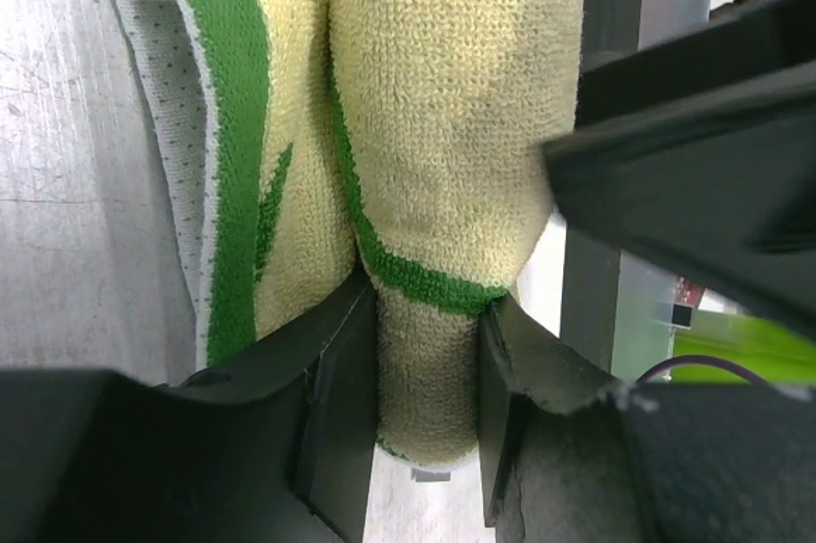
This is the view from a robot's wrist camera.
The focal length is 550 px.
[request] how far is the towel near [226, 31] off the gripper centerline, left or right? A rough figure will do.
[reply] Something like 0.03 m to the left.
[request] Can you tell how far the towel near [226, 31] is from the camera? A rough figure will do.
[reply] It's 0.09 m away.
